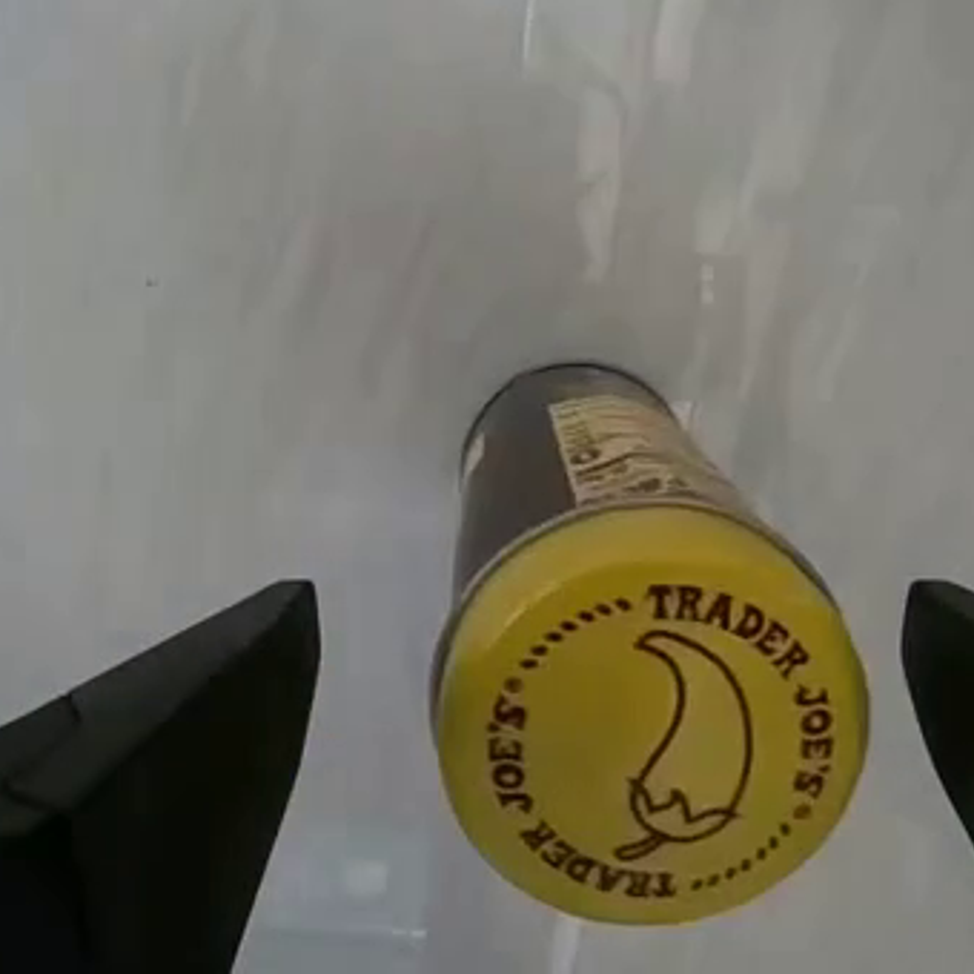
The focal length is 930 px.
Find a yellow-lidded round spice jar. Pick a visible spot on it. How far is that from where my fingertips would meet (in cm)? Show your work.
Where the fingertips would meet: at (622, 628), depth ≈ 11.0 cm
Yellow-lidded round spice jar: at (648, 714), depth ≈ 10.0 cm
Ahead = object depth − fingertip depth = 10.0 − 11.0 = -1.0 cm
Right of the fingertips ≈ 0.2 cm
Down from the fingertips ≈ 0.8 cm
Straight-line distance = √(ahead² + right² + down²) = √((-1.0)² + 0.2² + 0.8²) = 1.3 cm
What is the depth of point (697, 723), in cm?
10.0
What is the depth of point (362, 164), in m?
0.187
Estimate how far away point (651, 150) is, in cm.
18.8
